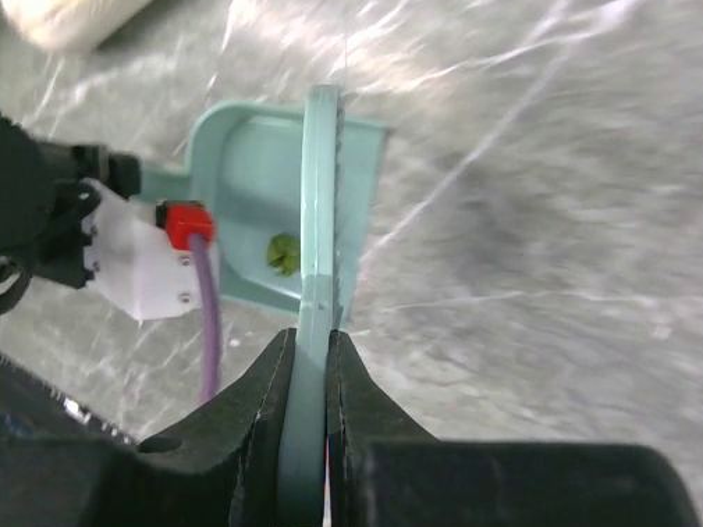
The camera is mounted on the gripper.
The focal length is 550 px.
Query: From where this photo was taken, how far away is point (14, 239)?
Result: Point (14, 239) sits about 18.6 cm away.
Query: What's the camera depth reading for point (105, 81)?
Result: 42.0 cm or so.
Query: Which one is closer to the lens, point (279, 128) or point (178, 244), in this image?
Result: That would be point (178, 244).
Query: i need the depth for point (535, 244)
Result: Roughly 34.3 cm.
